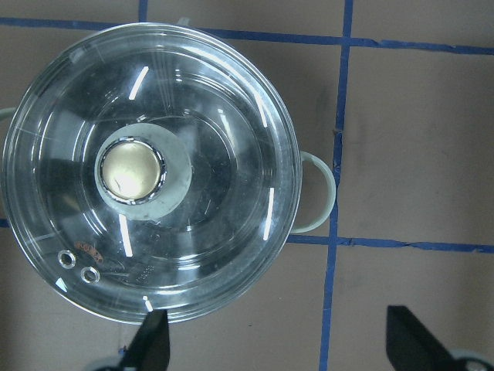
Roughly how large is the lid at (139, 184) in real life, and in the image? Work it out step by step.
Real size ~ 24.2 cm
Opposite edges: (45, 279), (255, 69)
Apparent size = sqrt((255 - 45)**2 + (279 - 69)**2) = 297 px
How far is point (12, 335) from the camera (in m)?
0.43
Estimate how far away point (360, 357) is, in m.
0.44
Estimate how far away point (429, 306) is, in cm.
43.6
